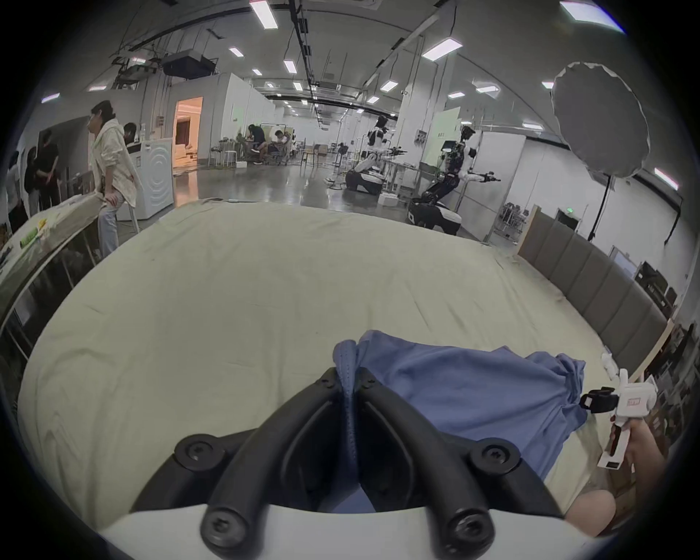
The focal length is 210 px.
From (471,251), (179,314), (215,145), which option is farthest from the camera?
(215,145)

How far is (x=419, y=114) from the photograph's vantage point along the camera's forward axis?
4424 mm

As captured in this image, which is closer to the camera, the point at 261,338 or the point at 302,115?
the point at 261,338

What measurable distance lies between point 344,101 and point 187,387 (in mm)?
8683

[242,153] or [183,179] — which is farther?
[242,153]

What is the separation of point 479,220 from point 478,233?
0.686 feet

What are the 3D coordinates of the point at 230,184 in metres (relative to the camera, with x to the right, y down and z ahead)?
(-2.095, -1.697, 3.003)

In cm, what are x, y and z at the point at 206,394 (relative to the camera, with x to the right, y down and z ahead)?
(-17.6, 14.0, 19.0)

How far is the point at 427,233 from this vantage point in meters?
0.912

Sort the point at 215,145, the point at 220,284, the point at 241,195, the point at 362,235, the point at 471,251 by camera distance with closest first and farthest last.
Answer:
the point at 220,284 < the point at 362,235 < the point at 471,251 < the point at 241,195 < the point at 215,145

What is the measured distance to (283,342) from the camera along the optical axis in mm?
287

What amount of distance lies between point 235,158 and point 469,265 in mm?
6264

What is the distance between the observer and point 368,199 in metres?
3.397

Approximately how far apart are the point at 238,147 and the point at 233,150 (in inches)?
17.94

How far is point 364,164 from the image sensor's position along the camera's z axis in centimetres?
353.8

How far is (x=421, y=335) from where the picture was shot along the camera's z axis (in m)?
0.354

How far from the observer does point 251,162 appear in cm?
516.3

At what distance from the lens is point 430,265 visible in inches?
24.27

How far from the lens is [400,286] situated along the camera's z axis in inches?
18.90

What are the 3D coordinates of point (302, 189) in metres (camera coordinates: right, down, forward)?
(-0.822, -1.599, 3.314)

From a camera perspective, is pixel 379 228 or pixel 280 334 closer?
pixel 280 334

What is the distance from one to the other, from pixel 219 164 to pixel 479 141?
631.9cm

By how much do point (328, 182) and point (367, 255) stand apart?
3.950 metres
